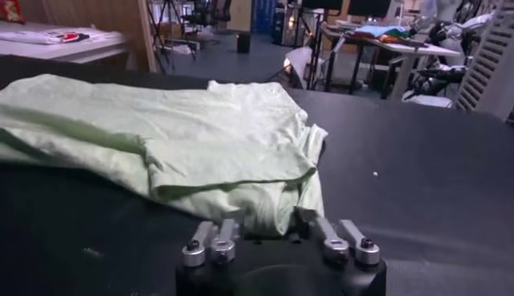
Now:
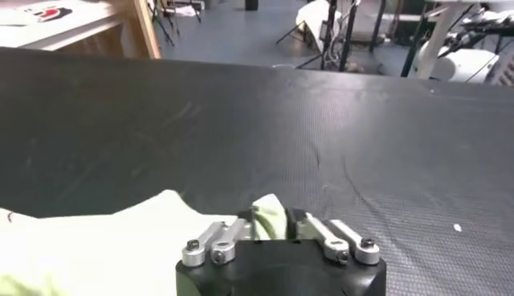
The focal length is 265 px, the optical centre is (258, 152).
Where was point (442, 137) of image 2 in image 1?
[377, 131]
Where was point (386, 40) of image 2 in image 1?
[364, 85]
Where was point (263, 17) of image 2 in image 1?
[253, 59]
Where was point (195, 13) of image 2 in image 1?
[191, 52]
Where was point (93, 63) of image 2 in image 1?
[111, 73]
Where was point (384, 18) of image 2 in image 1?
[361, 67]
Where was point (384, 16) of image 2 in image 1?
[361, 65]
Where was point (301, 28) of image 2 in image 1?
[288, 70]
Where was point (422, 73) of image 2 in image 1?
hidden
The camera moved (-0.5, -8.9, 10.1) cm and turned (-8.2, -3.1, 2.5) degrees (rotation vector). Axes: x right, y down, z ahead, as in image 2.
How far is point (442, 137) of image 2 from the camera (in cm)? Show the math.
Same point in image 1: (377, 131)
Lens distortion: small
With the camera's turn undone = (377, 131) rotated by (8.2, 3.1, -2.5) degrees = (396, 85)
Disparity in y = 85 - 137 = -52 px
Pixels from centre = 85 - 152 = -67 px
Depth = (focal length · move down - pixels from centre · move ahead) / disparity = (265 · (-8.9) - (-67) · 10.1) / (-52) = (-2358.5 - (-676.7)) / (-52) = -1681.8 / (-52) = 32.3 cm
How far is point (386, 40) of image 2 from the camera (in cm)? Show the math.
Same point in image 1: (364, 85)
Lens distortion: small
With the camera's turn undone = (364, 85) rotated by (8.2, 3.1, -2.5) degrees = (383, 35)
Disparity in y = 35 - 40 = -5 px, too small to triangulate
Depth ≈ 319.3 cm
